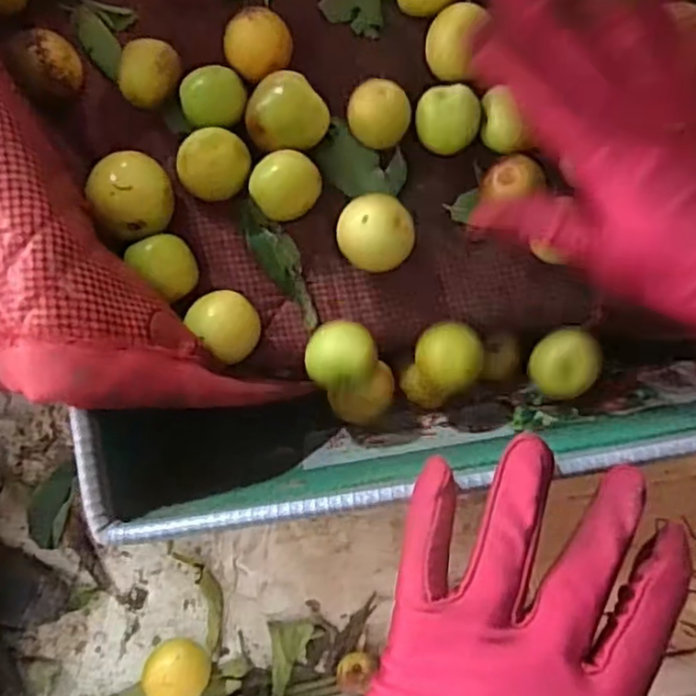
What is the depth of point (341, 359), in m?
0.330
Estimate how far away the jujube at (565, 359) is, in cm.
37.4
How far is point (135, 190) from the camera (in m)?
0.319
